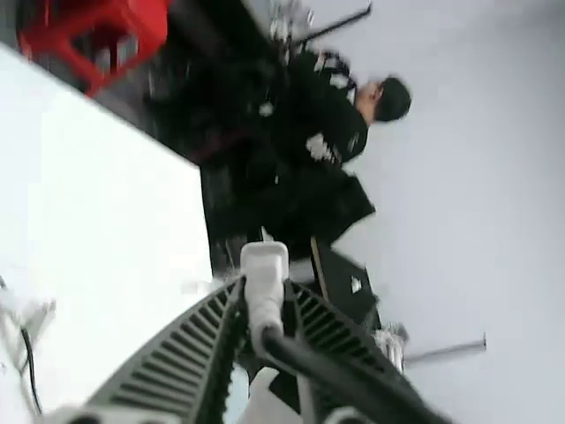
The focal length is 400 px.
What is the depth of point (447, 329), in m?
2.269
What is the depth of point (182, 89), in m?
2.026
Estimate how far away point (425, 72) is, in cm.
262.8
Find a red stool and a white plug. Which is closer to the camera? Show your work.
Red stool: at (97, 35), depth ≈ 152.4 cm
White plug: at (265, 269), depth ≈ 12.1 cm
Comparison: 12.1 < 152.4
Closer: white plug
